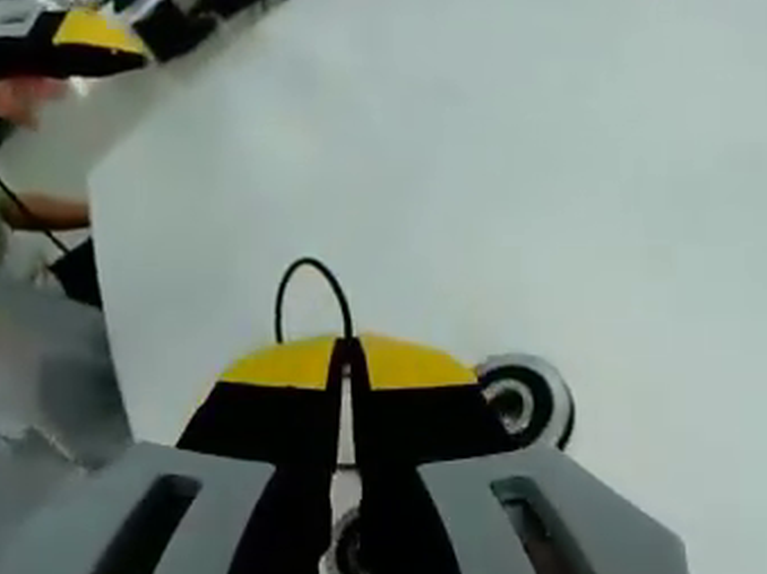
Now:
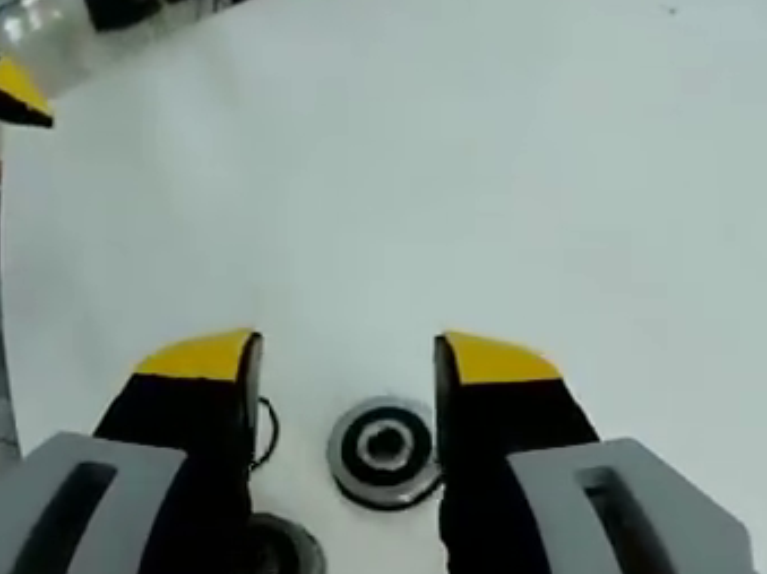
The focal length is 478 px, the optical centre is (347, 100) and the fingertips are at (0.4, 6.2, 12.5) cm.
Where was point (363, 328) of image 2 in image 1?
[469, 291]
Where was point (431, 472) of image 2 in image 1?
[554, 432]
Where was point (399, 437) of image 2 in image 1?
[519, 397]
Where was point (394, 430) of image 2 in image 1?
[513, 390]
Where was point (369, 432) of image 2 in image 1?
[489, 397]
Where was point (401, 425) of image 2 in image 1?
[520, 385]
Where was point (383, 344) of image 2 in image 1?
[492, 303]
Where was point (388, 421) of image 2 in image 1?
[505, 381]
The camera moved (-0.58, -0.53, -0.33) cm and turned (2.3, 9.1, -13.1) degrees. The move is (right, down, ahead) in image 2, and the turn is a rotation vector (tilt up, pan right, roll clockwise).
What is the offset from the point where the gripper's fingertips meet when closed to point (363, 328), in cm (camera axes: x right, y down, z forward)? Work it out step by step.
Same point in image 1: (469, 291)
Lens distortion: too large to triangulate
Depth by eye ≈ 19.7 cm
Right of the camera ≈ 0.7 cm
Down from the camera ≈ 10.2 cm
Offset = (right, down, depth) − fingertips = (0.7, 10.2, 19.7) − (0.4, 6.2, 12.5) = (0.3, 4.0, 7.2) cm
Between the fingers? no
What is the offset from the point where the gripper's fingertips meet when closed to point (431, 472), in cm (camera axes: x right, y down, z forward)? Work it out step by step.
Same point in image 1: (554, 432)
Lens distortion: too large to triangulate
Depth by eye ≈ 12.0 cm
Right of the camera ≈ 2.8 cm
Down from the camera ≈ 12.2 cm
Offset = (right, down, depth) − fingertips = (2.8, 12.2, 12.0) − (0.4, 6.2, 12.5) = (2.4, 6.0, -0.5) cm
Between the fingers? no
